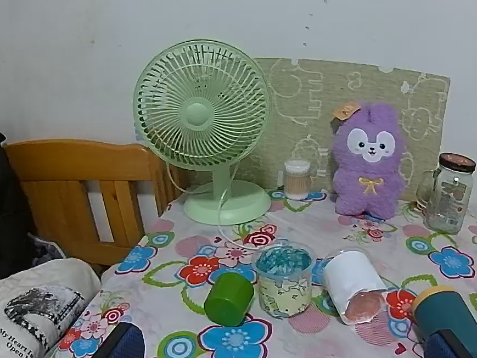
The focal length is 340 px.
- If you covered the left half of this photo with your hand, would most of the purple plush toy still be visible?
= yes
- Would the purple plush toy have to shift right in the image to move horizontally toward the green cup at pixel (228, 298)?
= no
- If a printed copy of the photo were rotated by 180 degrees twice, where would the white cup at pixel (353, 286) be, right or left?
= right
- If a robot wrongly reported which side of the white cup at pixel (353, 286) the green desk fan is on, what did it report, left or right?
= right
